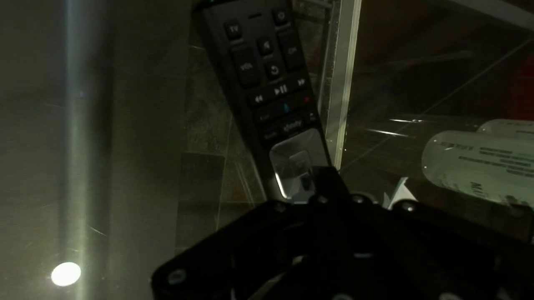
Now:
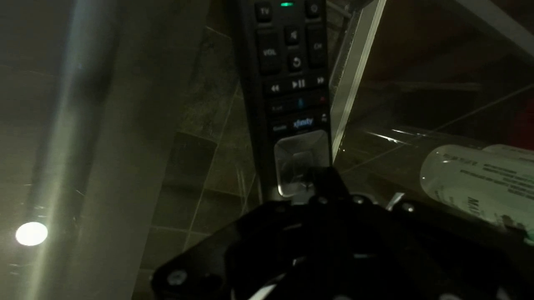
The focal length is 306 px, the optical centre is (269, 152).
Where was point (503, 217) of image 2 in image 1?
[507, 197]
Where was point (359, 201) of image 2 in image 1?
on the gripper
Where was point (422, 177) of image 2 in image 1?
[424, 167]
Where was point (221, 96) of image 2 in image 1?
[219, 110]
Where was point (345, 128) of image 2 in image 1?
[347, 117]
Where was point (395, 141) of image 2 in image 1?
[393, 133]
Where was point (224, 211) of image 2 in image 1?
hidden
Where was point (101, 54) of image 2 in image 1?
[96, 124]
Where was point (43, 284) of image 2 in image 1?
out of view
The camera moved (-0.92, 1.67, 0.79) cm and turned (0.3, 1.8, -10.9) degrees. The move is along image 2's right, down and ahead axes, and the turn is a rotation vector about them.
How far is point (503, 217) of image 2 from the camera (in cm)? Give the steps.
Match in image 1: (507, 197)
Lens distortion: small
Without the rotation = (507, 197) rotated by (-0.3, -1.8, 10.9) degrees = (480, 240)
Disparity in x = 480 - 503 = -23 px
Pixels from centre = 480 - 269 = 211 px
Depth = (focal length * move right - pixels from centre * move ahead) / disparity = (306 * (-0.92) - 211 * 0.79) / (-23) = (-281.52 - 166.69) / (-23) = -448.21 / (-23) = 19.5 cm
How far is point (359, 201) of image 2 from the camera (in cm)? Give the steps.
Match in image 1: it moves with the camera, so can't triangulate
Estimated depth ~ 12.7 cm
